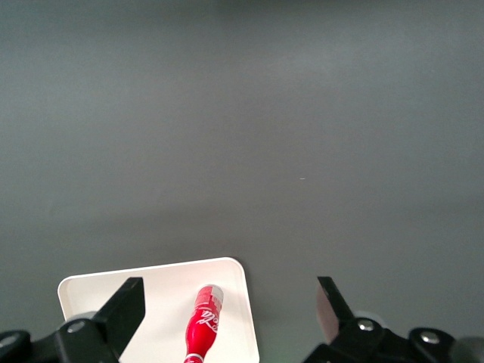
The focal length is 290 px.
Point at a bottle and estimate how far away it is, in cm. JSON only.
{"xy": [202, 327], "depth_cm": 45.6}
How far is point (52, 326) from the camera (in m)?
0.599
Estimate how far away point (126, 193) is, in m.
0.538
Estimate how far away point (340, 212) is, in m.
0.540
